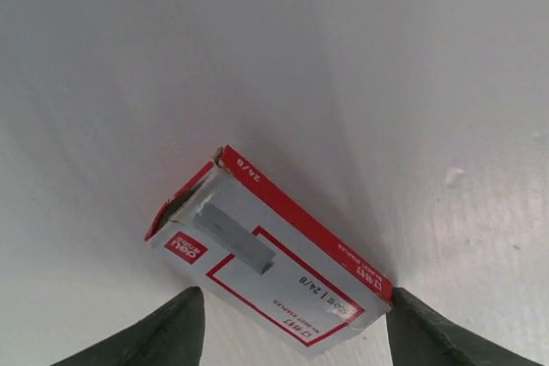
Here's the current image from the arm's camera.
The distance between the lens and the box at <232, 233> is 12.2 cm.
